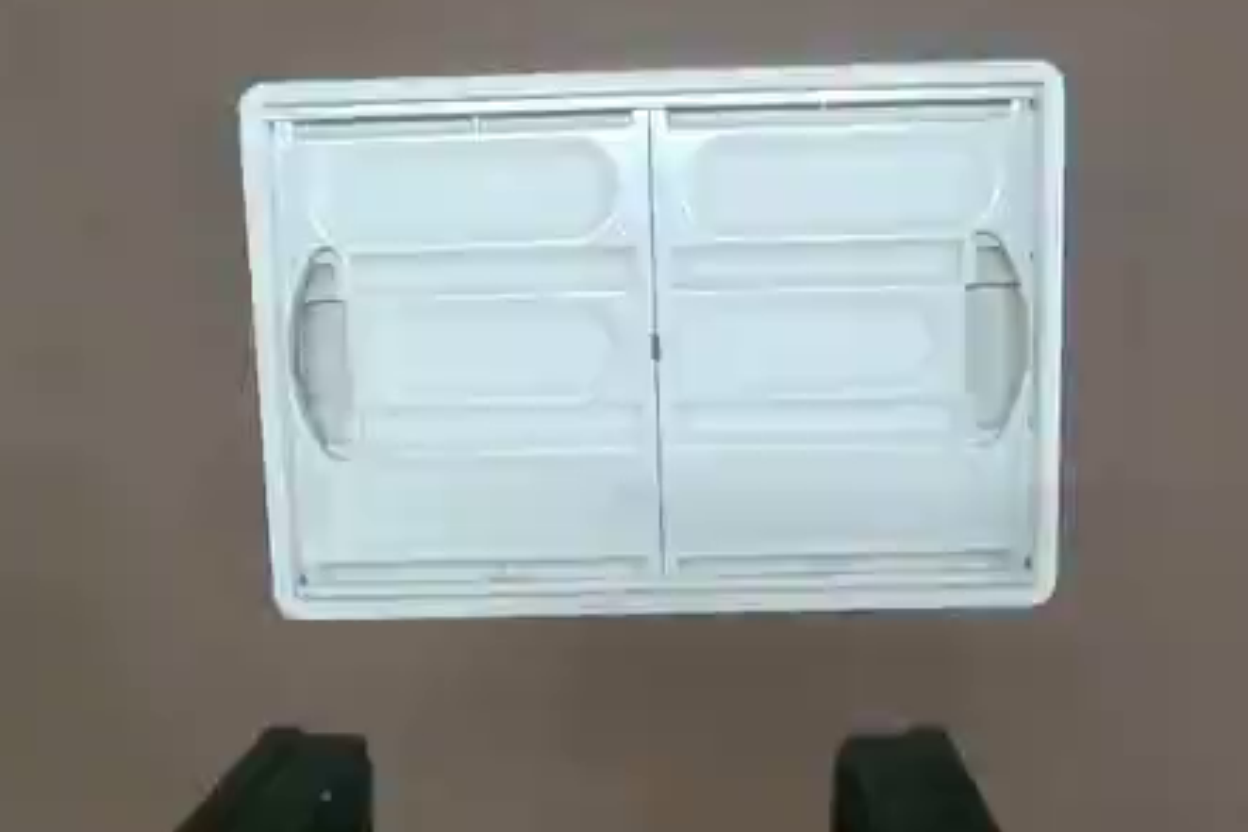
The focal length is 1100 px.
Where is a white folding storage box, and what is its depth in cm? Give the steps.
Location: (624, 343)
Endpoints: (259, 348), (1060, 333)
Size in pixels = √((1060 − 259)² + (348 − 333)²) = 801 px
Physical size ≈ 42.0 cm
Depth = focal length × physical size / size in pixels = 1100 × 42.0 / 801 = 57.7 cm
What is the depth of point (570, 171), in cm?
56.6
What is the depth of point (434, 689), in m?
0.620
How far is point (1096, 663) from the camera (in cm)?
60.8
